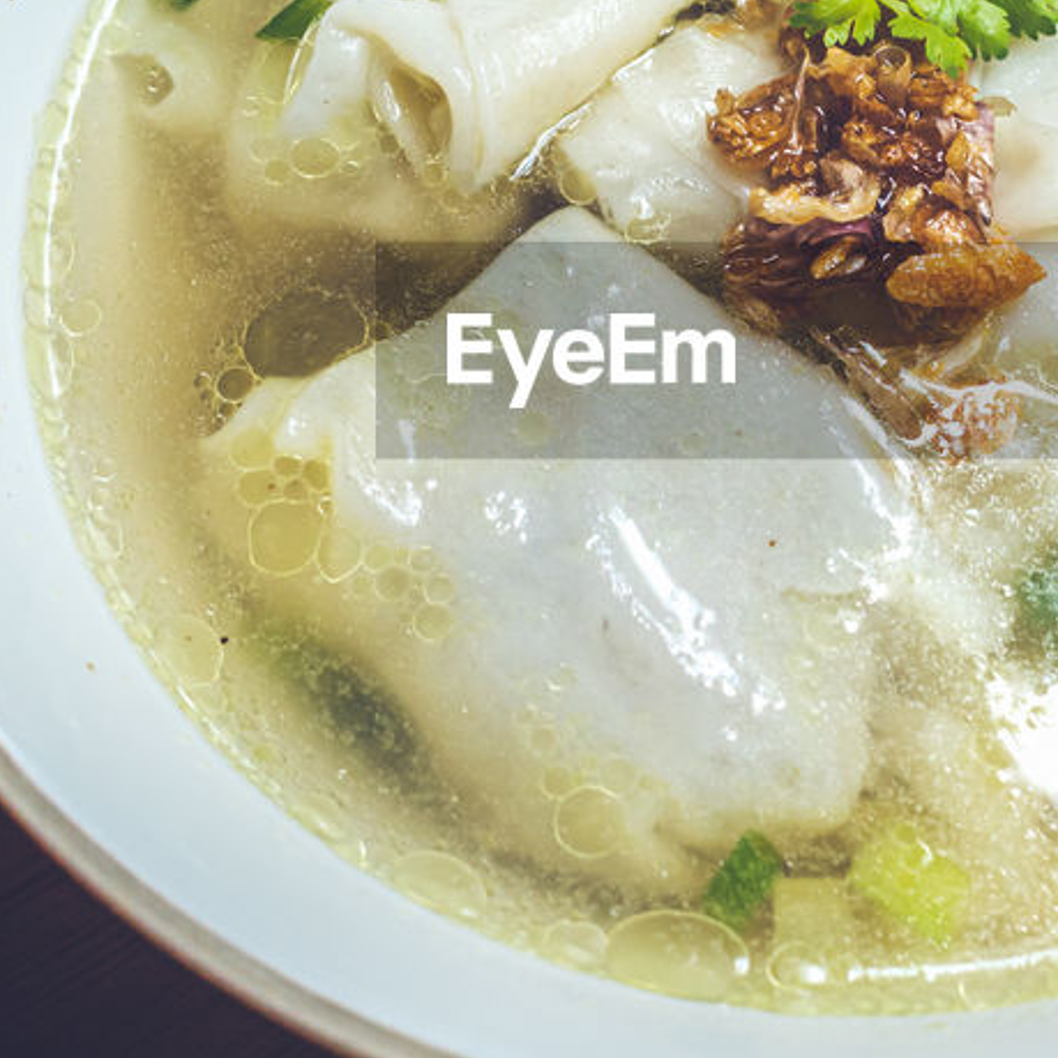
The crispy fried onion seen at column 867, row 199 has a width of 0.025 m.
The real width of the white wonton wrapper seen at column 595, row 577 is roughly 0.053 m.
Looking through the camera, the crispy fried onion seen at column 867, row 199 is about 0.183 m away.
